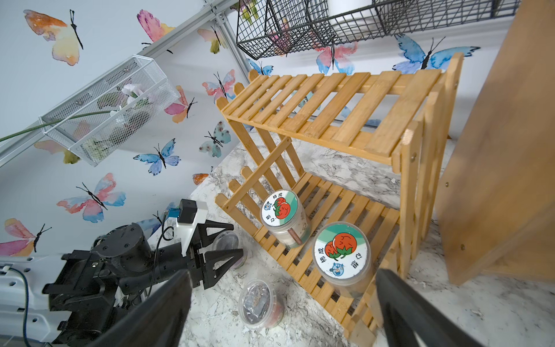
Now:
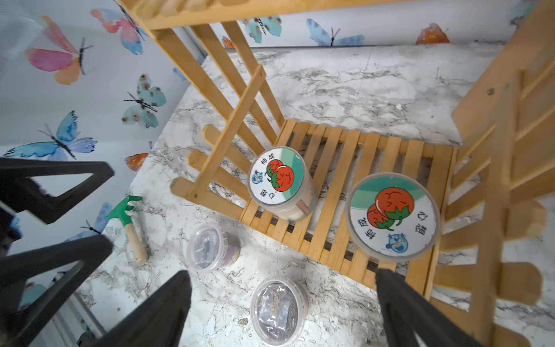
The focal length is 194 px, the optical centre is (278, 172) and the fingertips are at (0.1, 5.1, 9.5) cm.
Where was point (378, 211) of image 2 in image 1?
[333, 246]
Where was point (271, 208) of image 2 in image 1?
[270, 228]
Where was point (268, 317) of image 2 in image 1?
[250, 306]
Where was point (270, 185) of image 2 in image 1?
[274, 213]
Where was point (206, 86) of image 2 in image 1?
[249, 144]
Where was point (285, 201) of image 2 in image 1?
[279, 226]
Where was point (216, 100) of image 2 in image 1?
[253, 153]
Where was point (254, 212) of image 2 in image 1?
[264, 234]
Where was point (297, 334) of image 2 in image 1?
[264, 323]
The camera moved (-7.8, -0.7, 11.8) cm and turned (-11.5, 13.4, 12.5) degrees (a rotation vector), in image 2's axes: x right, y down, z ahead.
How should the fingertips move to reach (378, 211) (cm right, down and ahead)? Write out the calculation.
Same point in image 1: (333, 246)
Lens distortion: small
Without the rotation = (333, 246) rotated by (11.5, -13.4, -12.5) degrees = (294, 195)
Shift in x = 294 - 378 = -84 px
Pixels from centre = 294 - 278 = 16 px
Depth = (focal length * move right - pixels from centre * move ahead) / shift = (194 * (-7.8) - 16 * 11.8) / (-84) = (-1513.2 - 188.8) / (-84) = -1702 / (-84) = 20.3 cm
Right of the camera: about 10.5 cm
Down from the camera: about 3.8 cm
From the fingertips = (right, down, depth) - fingertips = (10.5, 3.8, 20.3) - (0.1, 5.1, 9.5) = (10.4, -1.3, 10.8) cm
Between the fingers? no
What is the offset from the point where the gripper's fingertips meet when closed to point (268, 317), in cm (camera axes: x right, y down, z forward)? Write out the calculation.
Same point in image 1: (250, 306)
Lens distortion: small
Without the rotation = (250, 306) rotated by (11.5, -13.4, -12.5) degrees = (232, 266)
Shift in y = 266 - 317 = -51 px
Pixels from centre = 266 - 172 = 94 px
Depth = (focal length * move down - pixels from centre * move ahead) / shift = (194 * (-0.7) - 94 * 11.8) / (-51) = (-135.8 - 1109.2) / (-51) = -1245 / (-51) = 24.4 cm
Right of the camera: about -1.3 cm
Down from the camera: about 17.1 cm
From the fingertips = (right, down, depth) - fingertips = (-1.3, 17.1, 24.4) - (0.1, 5.1, 9.5) = (-1.4, 12.0, 14.9) cm
Between the fingers? no
